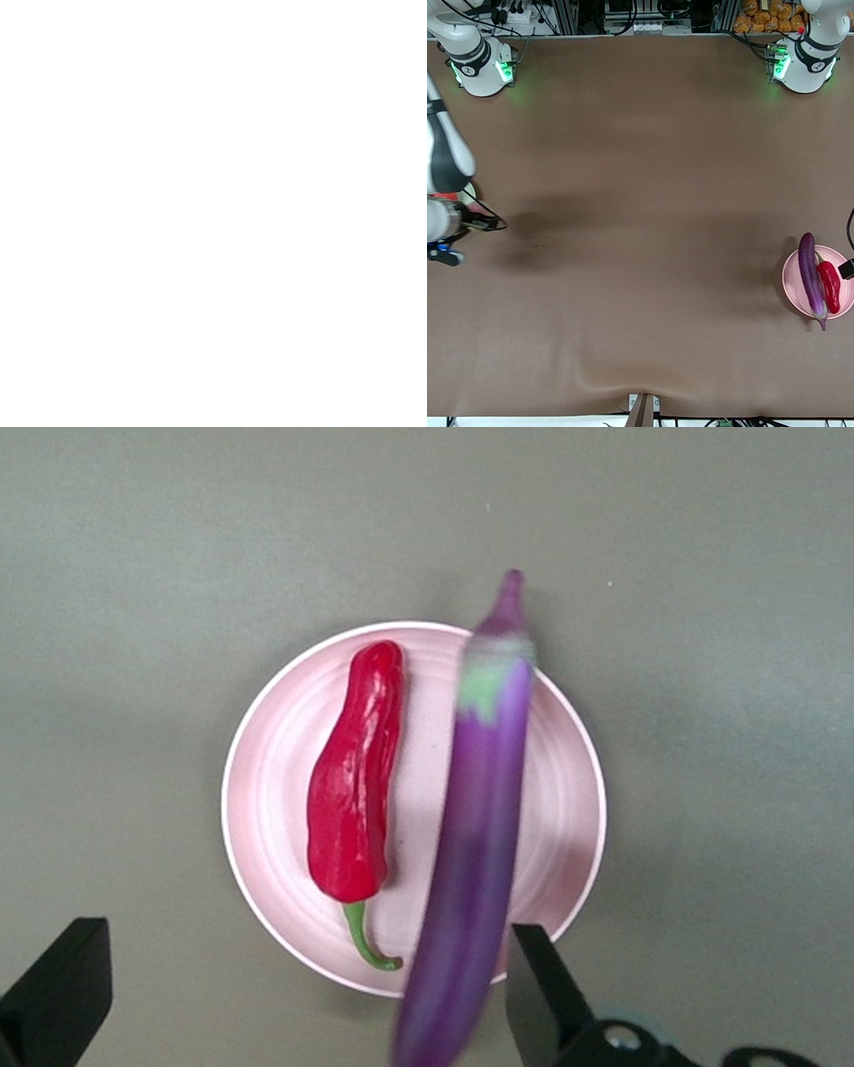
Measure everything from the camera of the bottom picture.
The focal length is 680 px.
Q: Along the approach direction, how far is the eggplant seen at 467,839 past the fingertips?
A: The eggplant seen at 467,839: 148 millimeters.
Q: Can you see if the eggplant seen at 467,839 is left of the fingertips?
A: no
